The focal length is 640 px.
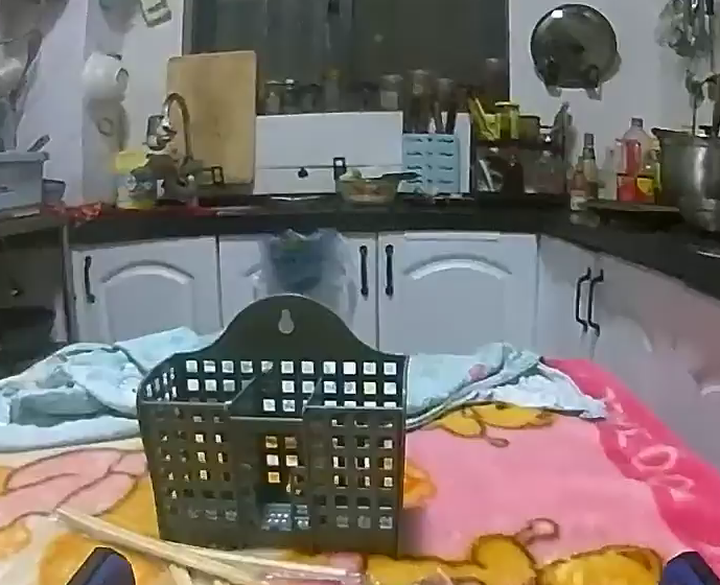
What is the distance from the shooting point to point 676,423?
2.508 ft

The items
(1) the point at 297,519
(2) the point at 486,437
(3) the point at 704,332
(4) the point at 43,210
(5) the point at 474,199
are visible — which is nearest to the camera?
(1) the point at 297,519

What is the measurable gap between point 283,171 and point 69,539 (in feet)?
6.021

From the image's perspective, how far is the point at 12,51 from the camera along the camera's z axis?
1.749 meters

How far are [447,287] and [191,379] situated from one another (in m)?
1.202

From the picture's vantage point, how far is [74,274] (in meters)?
1.650

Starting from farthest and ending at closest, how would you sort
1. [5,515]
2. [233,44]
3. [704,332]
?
1. [233,44]
2. [704,332]
3. [5,515]

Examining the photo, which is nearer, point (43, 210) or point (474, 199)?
point (43, 210)

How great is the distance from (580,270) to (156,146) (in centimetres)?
126.8

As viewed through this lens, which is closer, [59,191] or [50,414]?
[50,414]

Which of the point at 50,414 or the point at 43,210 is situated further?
the point at 43,210

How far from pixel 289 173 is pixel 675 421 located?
162.8 cm

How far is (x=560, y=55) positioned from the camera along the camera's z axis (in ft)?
6.560

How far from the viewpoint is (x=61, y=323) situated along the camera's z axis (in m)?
1.653

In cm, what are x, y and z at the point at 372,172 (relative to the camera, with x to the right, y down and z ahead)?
(3.9, -39.9, 211.6)

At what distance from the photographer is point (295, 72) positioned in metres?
2.210

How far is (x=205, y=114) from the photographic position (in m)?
2.089

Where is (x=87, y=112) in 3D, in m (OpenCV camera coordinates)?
(-0.882, -0.605, 1.902)

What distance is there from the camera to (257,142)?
7.040 feet

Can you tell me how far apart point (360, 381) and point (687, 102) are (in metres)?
1.804

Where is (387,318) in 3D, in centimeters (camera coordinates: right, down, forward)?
(6.9, 6.5, 163.9)

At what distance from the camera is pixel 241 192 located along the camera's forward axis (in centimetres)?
213.7

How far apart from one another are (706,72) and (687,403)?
1366 mm
